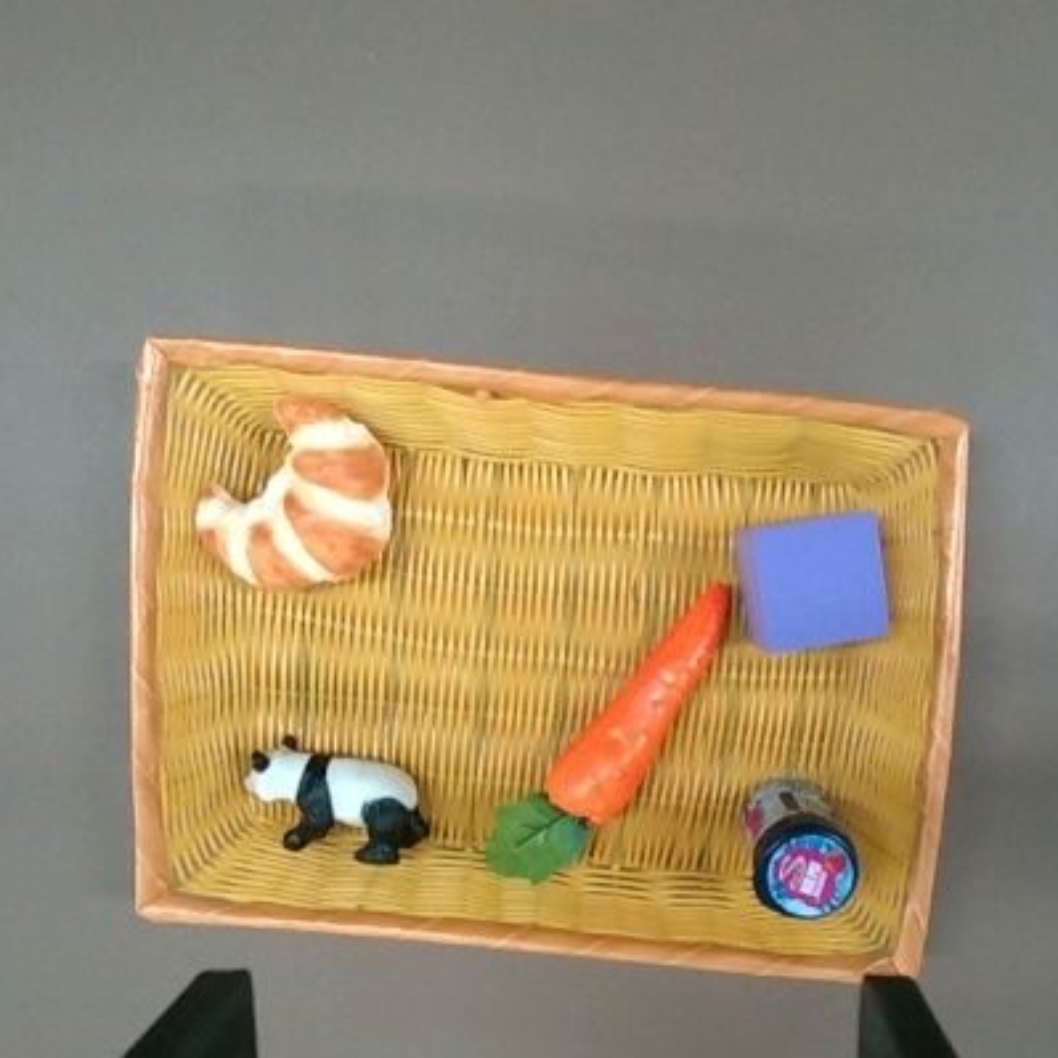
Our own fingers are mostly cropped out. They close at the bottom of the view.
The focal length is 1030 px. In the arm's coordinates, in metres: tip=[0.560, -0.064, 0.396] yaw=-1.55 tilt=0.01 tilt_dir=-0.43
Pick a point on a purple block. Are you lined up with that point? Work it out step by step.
Purple block: at (810, 571)
Spot straight below the gripper: (597, 715)
Gap right in the image ≈ 0.103 m
Gap up in the image ≈ 0.073 m
Image right, in the arm's axes = (cos(yaw), sin(yaw)) = (cos(-1.55), sin(-1.55)) = (0.021, -1.000)
Image up, in the arm's axes = (-sin(yaw), cos(yaw)) = (1.000, 0.021)
Move = gap right × image right + gap up × image up = 0.103 × (0.021, -1.000) + 0.073 × (1.000, 0.021) = (0.075, -0.101) m
Target = tip + move = (0.560, -0.064) + (0.075, -0.101) = (0.635, -0.165) m
Distance to move = √(0.075² + (-0.101)²) = 0.126 m
Lined up (within 0.02 m)? 0.126 ≥ 0.02, so no
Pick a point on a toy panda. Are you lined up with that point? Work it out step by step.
Toy panda: at (356, 794)
Spot straight below the gripper: (597, 715)
Gap right in the image ≈ -0.125 m
Gap up in the image ≈ -0.038 m
Image right, in the arm's axes = (cos(yaw), sin(yaw)) = (cos(-1.55), sin(-1.55)) = (0.021, -1.000)
Image up, in the arm's axes = (-sin(yaw), cos(yaw)) = (1.000, 0.021)
Move = gap right × image right + gap up × image up = -0.125 × (0.021, -1.000) + (-0.038) × (1.000, 0.021) = (-0.041, 0.124) m
Target = tip + move = (0.560, -0.064) + (-0.041, 0.124) = (0.519, 0.060) m
Distance to move = √((-0.041)² + 0.124²) = 0.131 m
Lined up (within 0.02 m)? 0.131 ≥ 0.02, so no
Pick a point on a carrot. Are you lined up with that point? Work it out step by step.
Carrot: at (539, 836)
Spot straight below the gripper: (597, 715)
Gap right in the image ≈ -0.030 m
Gap up in the image ≈ -0.061 m
Image right, in the arm's axes = (cos(yaw), sin(yaw)) = (cos(-1.55), sin(-1.55)) = (0.021, -1.000)
Image up, in the arm's axes = (-sin(yaw), cos(yaw)) = (1.000, 0.021)
Move = gap right × image right + gap up × image up = -0.030 × (0.021, -1.000) + (-0.061) × (1.000, 0.021) = (-0.062, 0.029) m
Target = tip + move = (0.560, -0.064) + (-0.062, 0.029) = (0.498, -0.035) m
Distance to move = √((-0.062)² + 0.029²) = 0.068 m
Lined up (within 0.02 m)? 0.068 ≥ 0.02, so no
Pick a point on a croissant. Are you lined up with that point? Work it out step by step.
Croissant: at (322, 518)
Spot straight below the gripper: (597, 715)
Gap right in the image ≈ -0.131 m
Gap up in the image ≈ 0.102 m
Image right, in the arm's axes = (cos(yaw), sin(yaw)) = (cos(-1.55), sin(-1.55)) = (0.021, -1.000)
Image up, in the arm's axes = (-sin(yaw), cos(yaw)) = (1.000, 0.021)
Move = gap right × image right + gap up × image up = -0.131 × (0.021, -1.000) + 0.102 × (1.000, 0.021) = (0.099, 0.133) m
Target = tip + move = (0.560, -0.064) + (0.099, 0.133) = (0.659, 0.069) m
Distance to move = √(0.099² + 0.133²) = 0.166 m
Lined up (within 0.02 m)? 0.166 ≥ 0.02, so no
